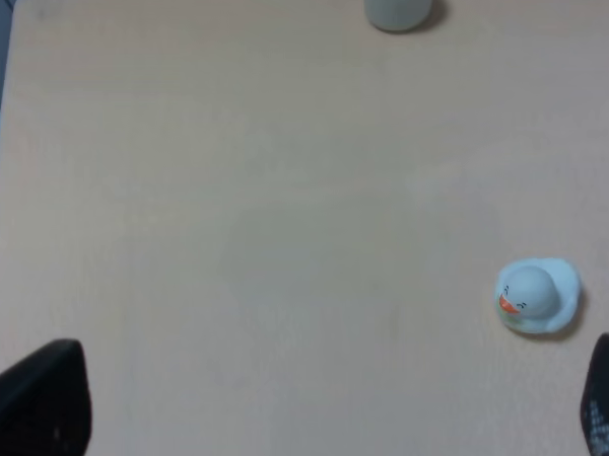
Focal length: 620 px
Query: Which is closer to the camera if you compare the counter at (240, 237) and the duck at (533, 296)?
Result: The duck, it seems.
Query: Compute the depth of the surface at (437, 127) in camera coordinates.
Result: Approximately 46.8 cm.
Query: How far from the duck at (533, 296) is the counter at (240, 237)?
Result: roughly 19.7 cm
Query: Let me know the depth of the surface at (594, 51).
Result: The camera is 49.4 cm from the surface at (594, 51).
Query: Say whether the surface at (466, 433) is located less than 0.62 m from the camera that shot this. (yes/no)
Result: Yes.
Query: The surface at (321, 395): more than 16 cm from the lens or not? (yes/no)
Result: Yes.
